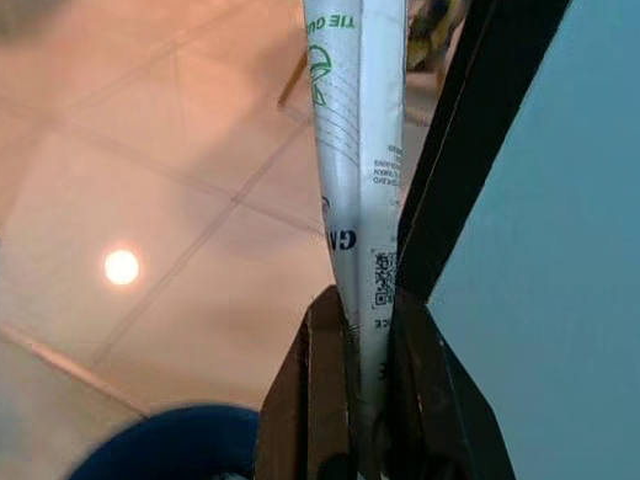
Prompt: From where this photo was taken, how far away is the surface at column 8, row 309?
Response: 87.0 centimeters

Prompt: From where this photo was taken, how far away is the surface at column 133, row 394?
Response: 80.3 centimeters

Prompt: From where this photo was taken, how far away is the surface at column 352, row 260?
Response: 8.1 centimeters

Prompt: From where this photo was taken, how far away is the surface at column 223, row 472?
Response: 58.5 centimeters

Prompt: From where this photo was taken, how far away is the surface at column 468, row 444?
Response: 6.8 centimeters

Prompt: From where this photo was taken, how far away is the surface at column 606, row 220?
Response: 19.2 centimeters

